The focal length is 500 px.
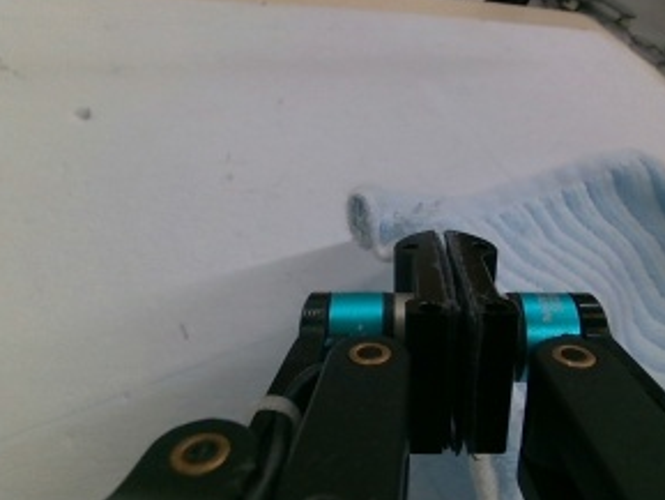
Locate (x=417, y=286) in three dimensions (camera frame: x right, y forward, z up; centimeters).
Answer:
(1.5, 8.7, -0.6)

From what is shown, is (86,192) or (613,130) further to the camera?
(613,130)

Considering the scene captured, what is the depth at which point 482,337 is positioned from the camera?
7.6 centimetres

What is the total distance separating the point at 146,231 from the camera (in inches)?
6.95

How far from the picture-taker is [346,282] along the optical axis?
0.187m

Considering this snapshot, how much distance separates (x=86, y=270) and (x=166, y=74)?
0.369 feet

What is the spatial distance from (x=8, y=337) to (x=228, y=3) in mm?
226

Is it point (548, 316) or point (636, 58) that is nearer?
point (548, 316)

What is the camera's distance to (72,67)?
21.9 cm

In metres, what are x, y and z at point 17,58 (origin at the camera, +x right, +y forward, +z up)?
(-0.124, 0.213, 0.076)

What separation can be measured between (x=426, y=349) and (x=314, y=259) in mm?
112

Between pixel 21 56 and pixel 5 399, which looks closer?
pixel 5 399

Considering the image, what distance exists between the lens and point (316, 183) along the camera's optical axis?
0.217 metres

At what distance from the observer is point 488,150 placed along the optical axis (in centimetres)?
27.8

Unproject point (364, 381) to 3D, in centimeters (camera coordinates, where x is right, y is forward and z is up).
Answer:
(0.4, 6.6, -1.7)

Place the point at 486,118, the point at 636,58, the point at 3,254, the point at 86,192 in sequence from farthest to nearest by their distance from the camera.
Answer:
the point at 636,58 > the point at 486,118 > the point at 86,192 > the point at 3,254

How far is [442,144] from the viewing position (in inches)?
10.55

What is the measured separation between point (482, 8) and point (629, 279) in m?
0.321

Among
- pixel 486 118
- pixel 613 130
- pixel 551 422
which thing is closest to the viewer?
pixel 551 422

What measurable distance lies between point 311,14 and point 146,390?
0.259 meters

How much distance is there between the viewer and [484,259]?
0.097 meters

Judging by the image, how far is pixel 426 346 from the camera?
8.0 centimetres

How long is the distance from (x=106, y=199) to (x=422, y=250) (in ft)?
0.408
